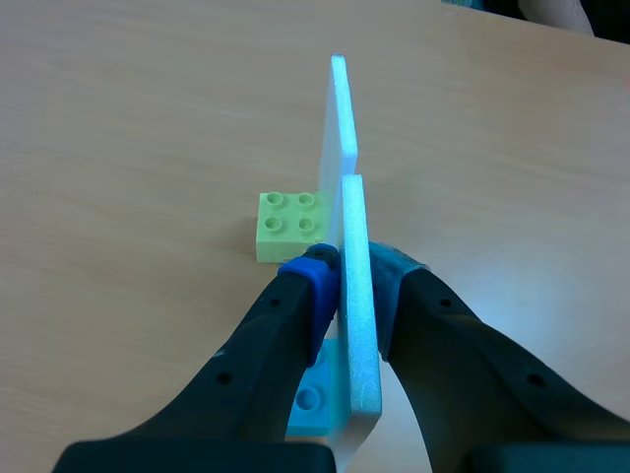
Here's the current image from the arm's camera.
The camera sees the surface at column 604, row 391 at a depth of 7 inches.
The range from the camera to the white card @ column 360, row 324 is 3 inches.
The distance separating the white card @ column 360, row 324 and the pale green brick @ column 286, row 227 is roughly 5 inches.
